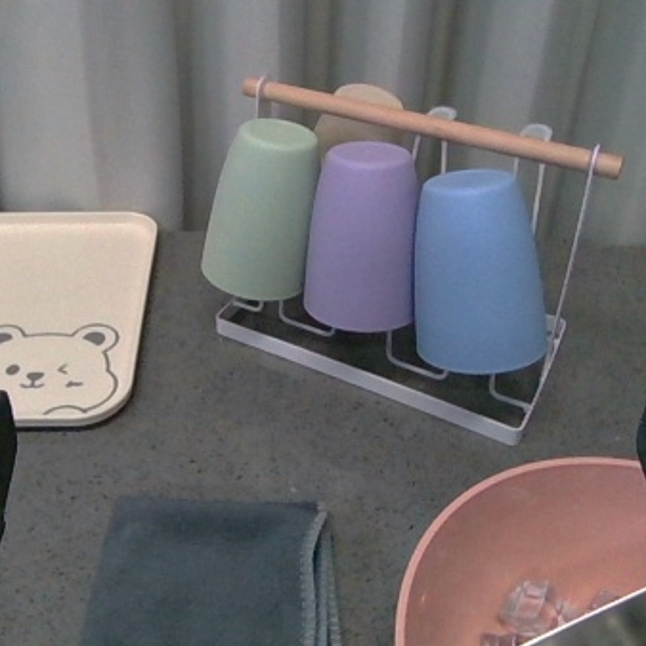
1. Need the left-right offset of the pink bowl located at [497, 557] wrt the fingertips. Measure in inches. No need to be exact.
Right: 4 in
2. How much more must the gripper move forward for its fingers to be level with the pink bowl located at [497, 557], in inches? No need to be exact.
Approx. 6 in
3. To point directly at the pink bowl located at [497, 557], which way does the arm need to shift in the wrist camera view, upward or downward?
Down
